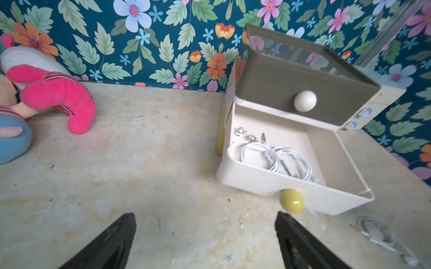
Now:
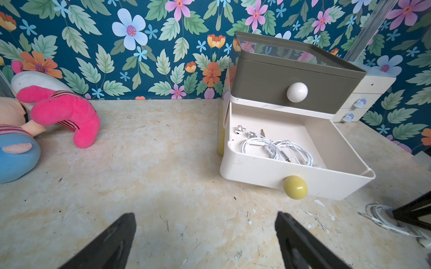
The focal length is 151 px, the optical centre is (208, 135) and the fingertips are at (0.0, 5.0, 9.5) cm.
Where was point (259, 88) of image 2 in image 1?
[266, 92]
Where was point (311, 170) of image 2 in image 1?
[309, 186]
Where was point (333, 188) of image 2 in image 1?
[328, 204]
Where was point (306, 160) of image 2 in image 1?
[305, 171]
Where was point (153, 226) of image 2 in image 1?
[145, 223]
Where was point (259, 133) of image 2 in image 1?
[260, 138]
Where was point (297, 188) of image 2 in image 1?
[293, 202]
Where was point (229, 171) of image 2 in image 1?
[225, 177]
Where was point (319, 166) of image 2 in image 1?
[317, 178]
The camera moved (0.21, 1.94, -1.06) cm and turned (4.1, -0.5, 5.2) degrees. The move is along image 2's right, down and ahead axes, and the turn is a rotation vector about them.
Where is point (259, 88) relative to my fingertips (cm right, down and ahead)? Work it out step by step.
Same point in image 1: (266, 92)
Lens distortion: small
With the camera's turn undone = (266, 92) rotated by (-4.1, 0.5, -5.2) degrees = (263, 98)
Shift in y = 98 − 88 = 10 px
Pixels from centre = 98 − 135 = -37 px
Depth = (focal length × move down − pixels from centre × move ahead) / shift = (151 × 1.94 − (-37) × (-1.06)) / 10 = (292.94 − 39.22) / 10 = 253.72 / 10 = 25.4 cm
Right of the camera ≈ 8.7 cm
Down from the camera ≈ -7.5 cm
From the fingertips = (right, down, depth) − fingertips = (8.7, -7.5, 25.4) − (0.0, 5.0, 9.5) = (8.7, -12.5, 15.9) cm
Would the fingertips close on that exact spot? no
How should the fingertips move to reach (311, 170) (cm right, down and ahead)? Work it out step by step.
Same point in image 1: (309, 186)
Lens distortion: small
With the camera's turn undone = (309, 186) rotated by (-4.1, 0.5, -5.2) degrees = (318, 189)
Shift in y = 189 − 170 = 19 px
Pixels from centre = 189 − 135 = 54 px
Depth = (focal length × move down − pixels from centre × move ahead) / shift = (151 × 1.94 − 54 × (-1.06)) / 19 = (292.94 − (-57.24)) / 19 = 350.18 / 19 = 18.4 cm
Right of the camera ≈ 12.6 cm
Down from the camera ≈ 4.0 cm
From the fingertips = (right, down, depth) − fingertips = (12.6, 4.0, 18.4) − (0.0, 5.0, 9.5) = (12.6, -1.0, 8.9) cm
Would the fingertips close on that exact spot? no
